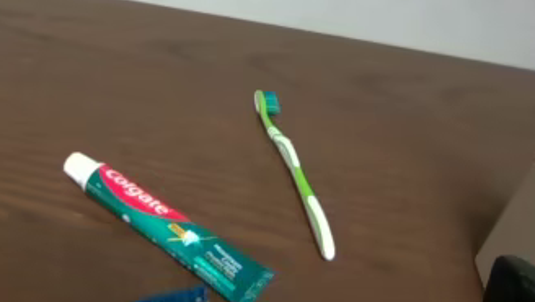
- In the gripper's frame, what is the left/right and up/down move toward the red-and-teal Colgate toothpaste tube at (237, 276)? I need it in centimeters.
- 0.9 cm to the right / 14.4 cm down
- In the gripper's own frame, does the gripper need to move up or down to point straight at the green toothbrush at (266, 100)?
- down
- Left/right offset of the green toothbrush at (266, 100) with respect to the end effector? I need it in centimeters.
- 3.8 cm to the right
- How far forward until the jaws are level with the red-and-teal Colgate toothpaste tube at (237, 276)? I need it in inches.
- 5.8 in
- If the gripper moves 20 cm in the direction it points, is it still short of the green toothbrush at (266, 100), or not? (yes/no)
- yes
